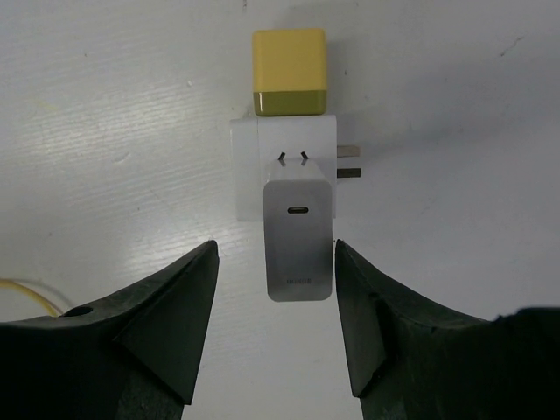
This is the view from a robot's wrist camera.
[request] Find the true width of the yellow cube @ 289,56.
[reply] It measures about 0.039 m.
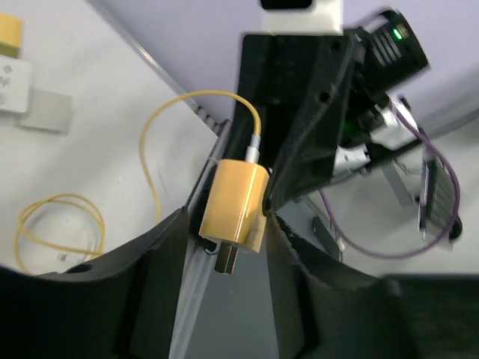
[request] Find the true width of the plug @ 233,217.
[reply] It measures about 0.029 m.
